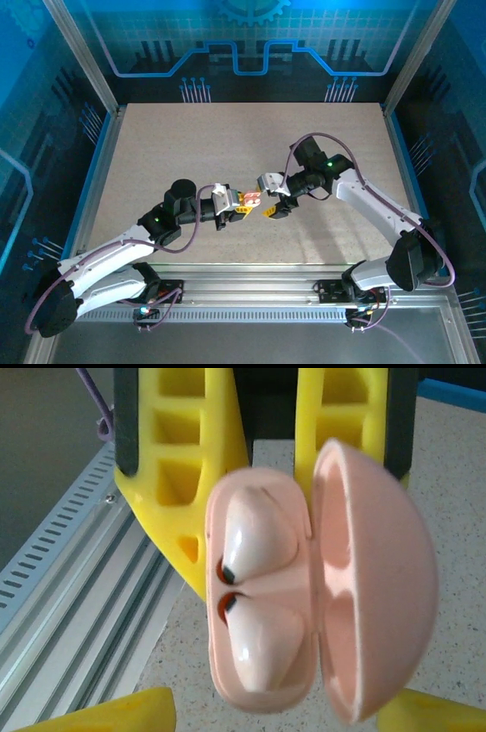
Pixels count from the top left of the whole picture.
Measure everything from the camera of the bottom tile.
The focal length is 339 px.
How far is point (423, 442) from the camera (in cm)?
48.7
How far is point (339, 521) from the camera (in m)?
0.06
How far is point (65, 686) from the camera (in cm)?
28.0
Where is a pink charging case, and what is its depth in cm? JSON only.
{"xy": [262, 694], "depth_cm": 6.1}
